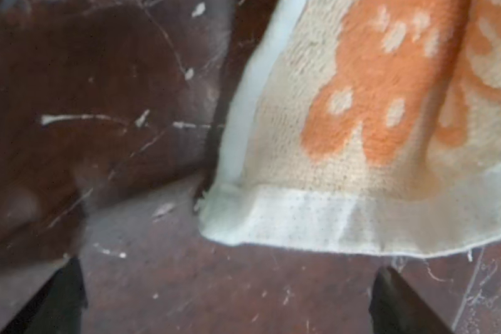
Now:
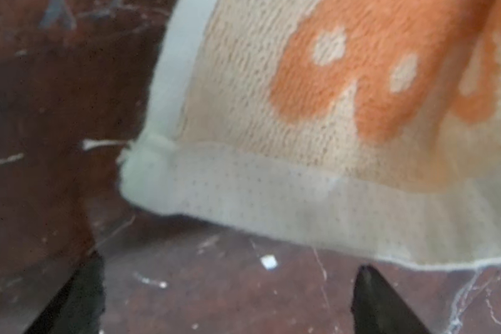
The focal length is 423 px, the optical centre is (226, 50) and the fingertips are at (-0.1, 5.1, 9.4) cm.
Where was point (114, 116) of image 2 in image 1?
[68, 93]
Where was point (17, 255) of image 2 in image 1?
out of view
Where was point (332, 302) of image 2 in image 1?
[282, 265]
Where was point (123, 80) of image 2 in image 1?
[74, 59]
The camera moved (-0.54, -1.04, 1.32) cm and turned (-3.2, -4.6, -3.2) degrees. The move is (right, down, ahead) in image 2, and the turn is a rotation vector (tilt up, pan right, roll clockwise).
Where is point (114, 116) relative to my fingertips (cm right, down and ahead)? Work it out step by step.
Match in image 1: (68, 93)
Lens distortion: small
Corrected for the turn = (68, 93) rotated by (3.2, 4.6, 3.2) degrees = (105, 61)
Parallax in y = 61 - 116 = -55 px
Pixels from centre = 61 - 50 = 11 px
Depth = (focal length * move down - pixels from centre * move ahead) / parallax = (423 * (-1.04) - 11 * 1.32) / (-55) = (-439.92 - 14.52) / (-55) = -454.44 / (-55) = 8.3 cm
Right of the camera = (x - centre x) * depth / focal length = (114 - 226) * 8.3 / 423 = -2.2 cm
Down from the camera = (y - centre y) * depth / focal length = (116 - 50) * 8.3 / 423 = 1.3 cm
From the fingertips = (right, down, depth) - fingertips = (-2.2, 1.3, 8.3) - (-0.1, 5.1, 9.4) = (-2.1, -3.8, -1.1) cm
Would closing now pinch that exact spot? no
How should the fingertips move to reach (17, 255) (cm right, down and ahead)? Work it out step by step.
Match in image 1: out of view, so can't triangulate
Depth by eye: about 8.9 cm
Right of the camera: about -4.4 cm
Down from the camera: about 4.0 cm
From the fingertips = (right, down, depth) - fingertips = (-4.4, 4.0, 8.9) - (-0.1, 5.1, 9.4) = (-4.3, -1.1, -0.5) cm
Would closing now pinch that exact spot? maybe
